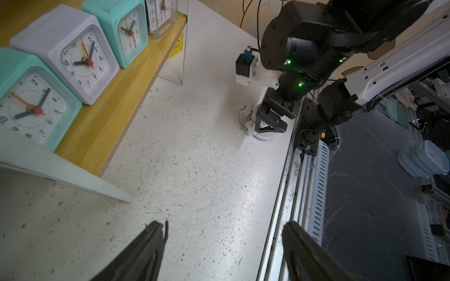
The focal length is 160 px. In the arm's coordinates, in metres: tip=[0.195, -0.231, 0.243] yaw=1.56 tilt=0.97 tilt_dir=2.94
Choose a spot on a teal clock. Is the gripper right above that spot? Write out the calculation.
Teal clock: at (39, 106)
Where the gripper would land: (190, 227)
Gap right in the picture: about -0.149 m
Gap up in the picture: about 0.084 m
Picture right, in the arm's axes = (cos(yaw), sin(yaw)) = (cos(1.56), sin(1.56)) = (0.011, 1.000)
Picture up, in the arm's axes = (-sin(yaw), cos(yaw)) = (-1.000, 0.011)
Move = gap right * picture right + gap up * picture up = -0.149 * (0.011, 1.000) + 0.084 * (-1.000, 0.011) = (-0.086, -0.148) m
Goal = tip + move = (0.195, -0.231) + (-0.086, -0.148) = (0.109, -0.379) m
Length of the move = sqrt((-0.086)^2 + (-0.148)^2) = 0.171 m
Lined up (within 0.02 m)? 0.171 >= 0.02, so no
